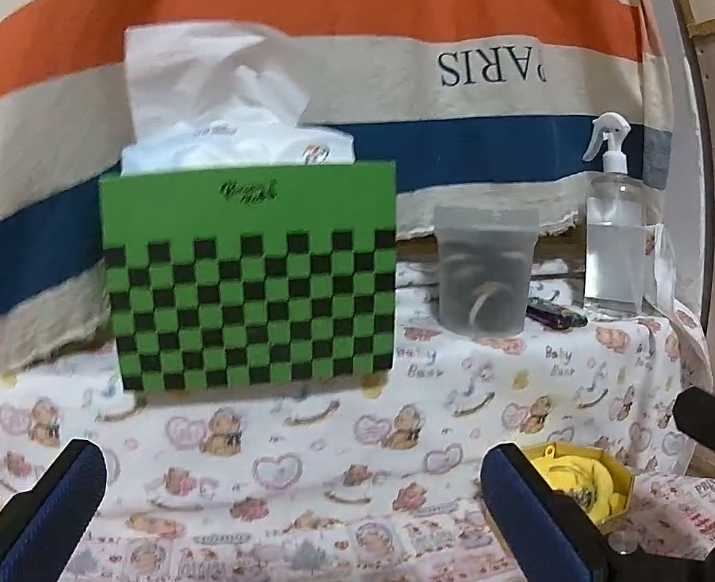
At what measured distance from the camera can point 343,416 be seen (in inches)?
12.03

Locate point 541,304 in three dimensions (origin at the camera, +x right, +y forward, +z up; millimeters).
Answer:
(185, 421, -11)

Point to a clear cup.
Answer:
(485, 281)

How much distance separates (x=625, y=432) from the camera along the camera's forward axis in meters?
0.408

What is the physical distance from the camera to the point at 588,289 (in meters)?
0.434

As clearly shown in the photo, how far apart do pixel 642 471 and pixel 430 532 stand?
250mm

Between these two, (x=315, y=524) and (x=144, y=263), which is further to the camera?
(x=315, y=524)

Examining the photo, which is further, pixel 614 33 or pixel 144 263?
pixel 614 33

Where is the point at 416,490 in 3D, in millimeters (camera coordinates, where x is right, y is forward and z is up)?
(53, 341, -162)

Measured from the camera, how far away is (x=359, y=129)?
1.204ft

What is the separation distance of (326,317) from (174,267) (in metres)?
0.095

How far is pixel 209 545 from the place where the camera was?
0.932 feet

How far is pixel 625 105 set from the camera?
1.240ft

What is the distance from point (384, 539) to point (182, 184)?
28.8 cm

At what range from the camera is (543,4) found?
360 mm

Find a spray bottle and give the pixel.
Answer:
[612, 236]

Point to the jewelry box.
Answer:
(593, 484)

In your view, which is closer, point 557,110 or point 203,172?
point 203,172

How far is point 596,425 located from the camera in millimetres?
379

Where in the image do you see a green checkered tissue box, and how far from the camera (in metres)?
(248, 281), 0.249 metres

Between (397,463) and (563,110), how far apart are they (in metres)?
0.384

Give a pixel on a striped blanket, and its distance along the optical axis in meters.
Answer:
(219,11), 0.294 meters
